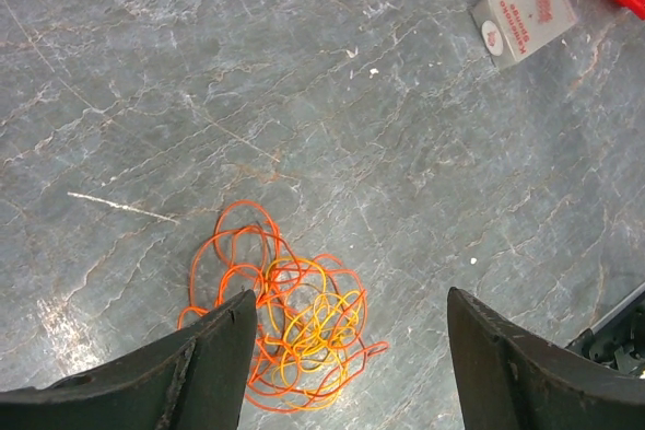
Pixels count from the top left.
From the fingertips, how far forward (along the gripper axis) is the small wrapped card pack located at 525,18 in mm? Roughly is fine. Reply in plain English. The fingertips would draw even with the small wrapped card pack located at 525,18 after a forward move of 365 millimeters.
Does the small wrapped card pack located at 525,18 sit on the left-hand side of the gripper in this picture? Nope.
